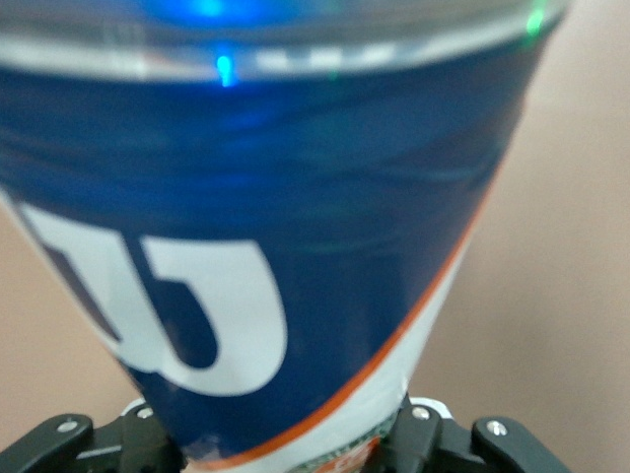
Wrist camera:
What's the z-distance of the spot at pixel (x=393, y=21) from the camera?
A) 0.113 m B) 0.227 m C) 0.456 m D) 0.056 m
B)
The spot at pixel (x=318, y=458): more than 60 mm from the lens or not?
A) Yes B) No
A)
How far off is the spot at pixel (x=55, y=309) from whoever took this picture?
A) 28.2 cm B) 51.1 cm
A)
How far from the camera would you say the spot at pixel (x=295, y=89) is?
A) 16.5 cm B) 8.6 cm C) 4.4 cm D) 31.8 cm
A)
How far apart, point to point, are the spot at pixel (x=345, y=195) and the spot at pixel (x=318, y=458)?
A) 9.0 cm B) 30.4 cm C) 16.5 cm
A)
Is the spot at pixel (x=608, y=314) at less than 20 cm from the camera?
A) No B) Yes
A)
